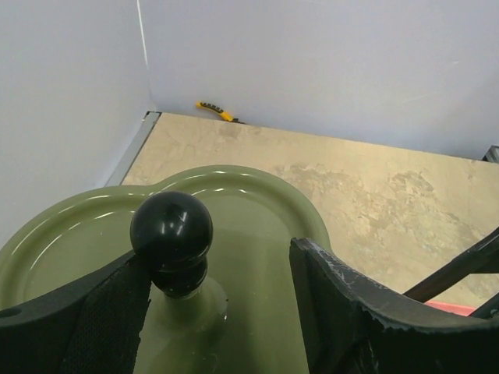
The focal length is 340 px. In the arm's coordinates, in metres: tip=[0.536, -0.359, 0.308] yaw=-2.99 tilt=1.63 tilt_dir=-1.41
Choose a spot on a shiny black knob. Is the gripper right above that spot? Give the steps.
Shiny black knob: pixel (172, 222)
Spot straight below the gripper: (226, 291)
Offset right in the image: about -0.018 m
Offset up in the image: about -0.018 m (measured parallel to the ground, though from here the point appears above the landing spot)
Image right, in the arm's axes = (cos(yaw), sin(yaw)) = (cos(-2.99), sin(-2.99)) = (-0.989, -0.151)
Image up, in the arm's axes = (-sin(yaw), cos(yaw)) = (0.151, -0.989)
Move = offset right * image right + offset up * image up = -0.018 * (-0.989, -0.151) + (-0.018) * (0.151, -0.989) = (0.015, 0.021) m
New position = tip + move = (0.536, -0.359) + (0.015, 0.021) = (0.551, -0.338) m
Distance to move = sqrt(0.015^2 + 0.021^2) = 0.026 m
Lined up (within 0.02 m)? 0.026 >= 0.02, so no
